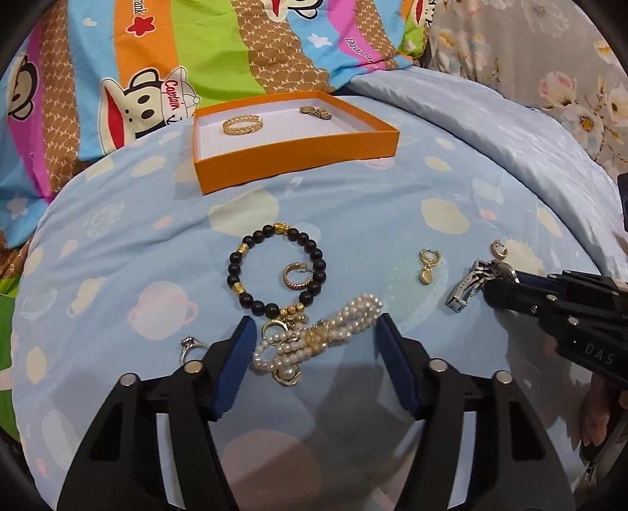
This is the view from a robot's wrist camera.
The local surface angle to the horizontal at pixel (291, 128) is 1 deg.
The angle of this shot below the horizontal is 52 deg.
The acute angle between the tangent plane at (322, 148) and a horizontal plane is 87 deg.
